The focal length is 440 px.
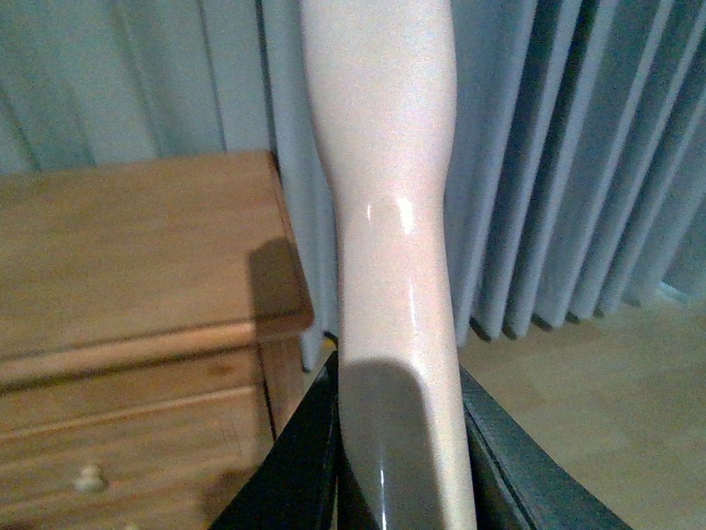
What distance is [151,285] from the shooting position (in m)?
0.429

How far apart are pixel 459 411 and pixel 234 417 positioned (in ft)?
1.447

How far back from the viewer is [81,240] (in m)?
0.502

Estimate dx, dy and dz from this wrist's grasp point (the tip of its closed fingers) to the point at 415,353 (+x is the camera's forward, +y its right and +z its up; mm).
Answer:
(-24, 3, 8)

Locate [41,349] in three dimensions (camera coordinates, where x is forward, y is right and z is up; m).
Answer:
(0.358, -0.257, -0.065)

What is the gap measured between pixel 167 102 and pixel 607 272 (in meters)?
1.055

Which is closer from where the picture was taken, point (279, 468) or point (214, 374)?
point (279, 468)

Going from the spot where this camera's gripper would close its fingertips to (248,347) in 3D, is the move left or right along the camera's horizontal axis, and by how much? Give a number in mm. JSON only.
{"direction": "left", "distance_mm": 106}

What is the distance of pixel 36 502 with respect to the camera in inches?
18.79

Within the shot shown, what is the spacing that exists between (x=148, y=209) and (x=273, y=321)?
0.286 meters

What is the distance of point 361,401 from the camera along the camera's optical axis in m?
0.076

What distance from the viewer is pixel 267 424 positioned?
0.491m

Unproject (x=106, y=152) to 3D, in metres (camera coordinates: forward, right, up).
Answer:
(0.671, -0.379, 0.180)

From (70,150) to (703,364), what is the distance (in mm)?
1395

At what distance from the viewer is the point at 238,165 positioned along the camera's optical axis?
671 millimetres

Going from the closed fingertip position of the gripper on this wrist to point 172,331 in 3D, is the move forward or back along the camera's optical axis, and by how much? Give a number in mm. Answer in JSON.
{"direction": "forward", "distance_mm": 278}

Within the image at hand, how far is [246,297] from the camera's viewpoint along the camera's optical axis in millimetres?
413

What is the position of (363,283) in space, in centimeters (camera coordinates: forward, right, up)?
(8.3, 0.2, -0.2)

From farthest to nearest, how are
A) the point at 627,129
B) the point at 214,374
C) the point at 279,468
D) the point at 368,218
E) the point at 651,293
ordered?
the point at 651,293
the point at 627,129
the point at 214,374
the point at 368,218
the point at 279,468

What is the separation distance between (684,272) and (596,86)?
688 millimetres

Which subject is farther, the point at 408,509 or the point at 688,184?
the point at 688,184

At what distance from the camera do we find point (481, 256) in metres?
0.980

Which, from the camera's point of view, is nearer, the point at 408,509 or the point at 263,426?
the point at 408,509

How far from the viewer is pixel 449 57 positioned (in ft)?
0.333

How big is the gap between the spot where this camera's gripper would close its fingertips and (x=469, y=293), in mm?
918

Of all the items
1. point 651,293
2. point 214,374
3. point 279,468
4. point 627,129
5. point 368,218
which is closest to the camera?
point 279,468

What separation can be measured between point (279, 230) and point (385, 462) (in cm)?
46.0
